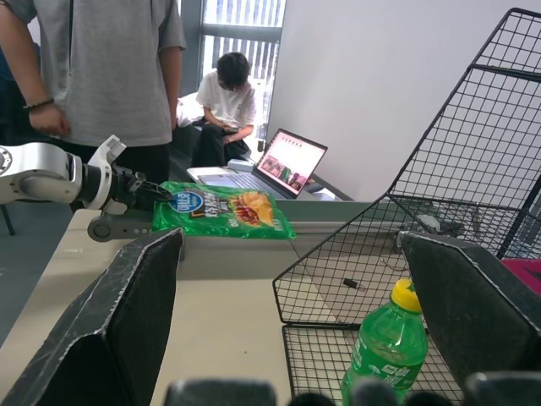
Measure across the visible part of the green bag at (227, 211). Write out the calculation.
True span ≈ 19.9 cm
Opposite edges: (155, 205), (285, 217)
Apparent span = sqrt((285 - 155)^2 + (217 - 205)^2) = 131 px
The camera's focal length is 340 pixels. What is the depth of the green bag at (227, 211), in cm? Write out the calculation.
Distance from the camera = focal length * true span / apparent span = 340 * 19.9 / 131 = 51.6 cm
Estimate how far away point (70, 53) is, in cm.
88.6
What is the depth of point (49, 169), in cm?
37.1
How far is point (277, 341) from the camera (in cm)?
41.0
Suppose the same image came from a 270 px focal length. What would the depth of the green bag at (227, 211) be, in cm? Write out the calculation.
Distance from the camera = focal length * true span / apparent span = 270 * 19.9 / 131 = 41.0 cm
